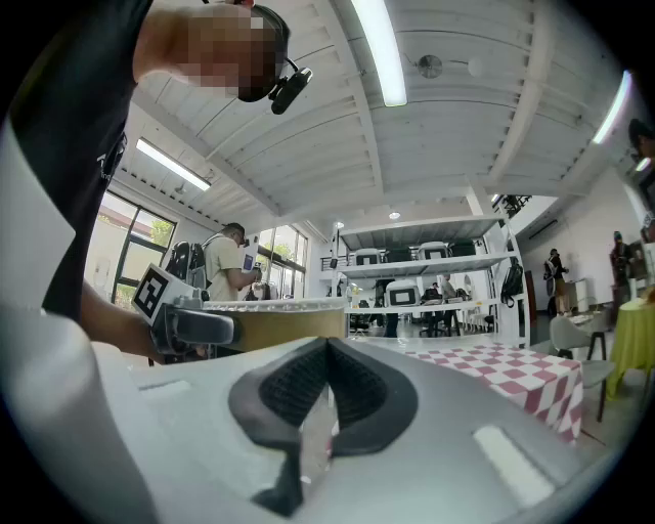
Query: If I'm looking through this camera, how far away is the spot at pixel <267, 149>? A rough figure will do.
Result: Roughly 1.83 metres.
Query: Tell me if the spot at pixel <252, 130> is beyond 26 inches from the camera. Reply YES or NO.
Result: YES.
